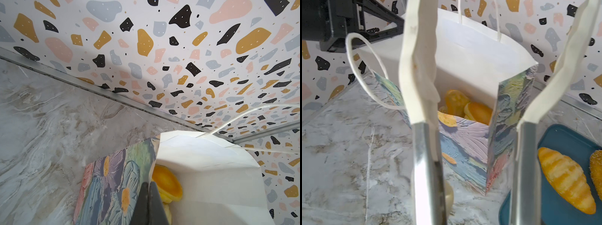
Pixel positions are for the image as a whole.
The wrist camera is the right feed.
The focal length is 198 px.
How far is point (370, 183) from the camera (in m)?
0.43
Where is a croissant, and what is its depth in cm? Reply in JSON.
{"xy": [566, 178], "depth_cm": 37.7}
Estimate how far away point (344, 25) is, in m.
0.21
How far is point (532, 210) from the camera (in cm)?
6.4
